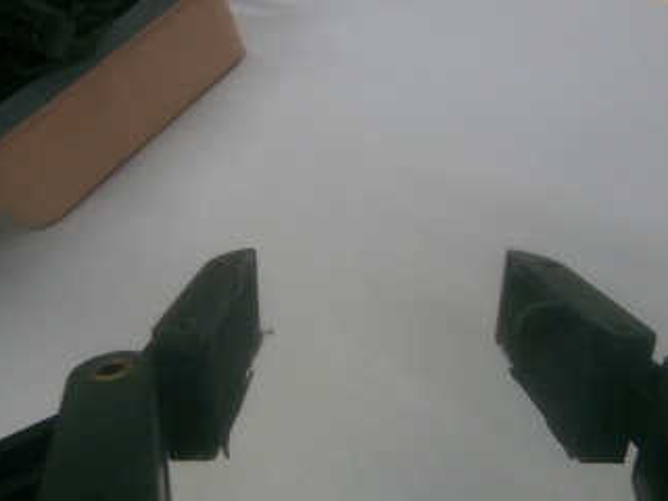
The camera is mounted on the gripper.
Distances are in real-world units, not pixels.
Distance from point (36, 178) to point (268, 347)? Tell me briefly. The distance from point (268, 347) to point (36, 178) is 21.6 cm.
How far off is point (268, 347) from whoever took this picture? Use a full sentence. From where the picture was taken, point (268, 347) is about 24.0 cm away.
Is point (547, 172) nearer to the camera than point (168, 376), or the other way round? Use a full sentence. Out of point (168, 376) and point (547, 172), closest to the camera is point (168, 376).
